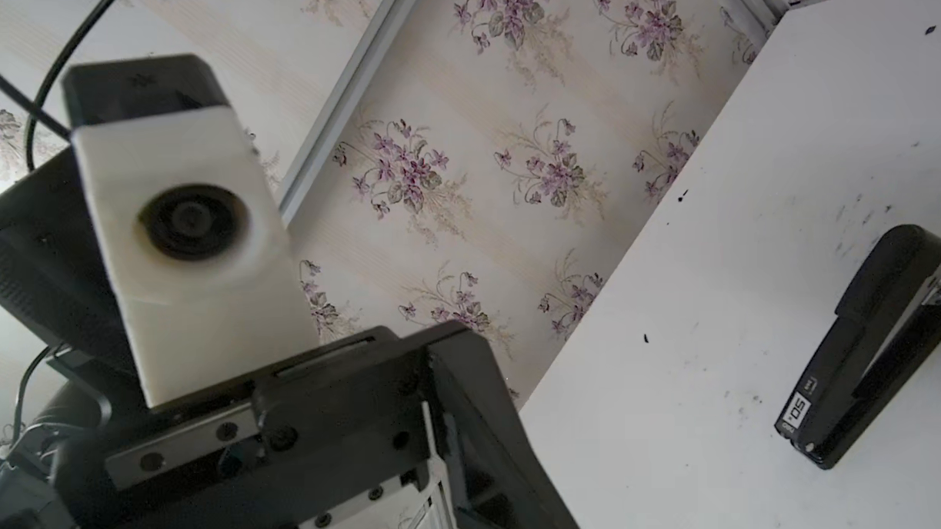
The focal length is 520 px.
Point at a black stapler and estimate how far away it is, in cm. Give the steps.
Location: (910, 294)
Opposite edges: (837, 317), (909, 377)
Size in pixels = √((909 − 837)² + (377 − 317)²) = 94 px
True size ≈ 5.7 cm
Distance = focal length × true size / size in pixels = 520 × 5.7 / 94 = 31.5 cm
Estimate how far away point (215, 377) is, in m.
0.139
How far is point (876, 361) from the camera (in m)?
0.341
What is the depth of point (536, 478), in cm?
13.7
